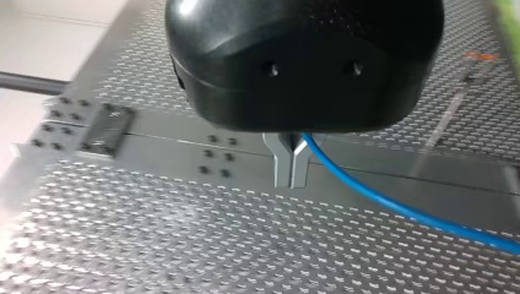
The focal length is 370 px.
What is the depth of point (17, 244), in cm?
43.8
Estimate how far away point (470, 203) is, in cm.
51.5
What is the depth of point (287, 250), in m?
0.454
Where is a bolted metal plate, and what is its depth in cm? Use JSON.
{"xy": [123, 230], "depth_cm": 45.8}
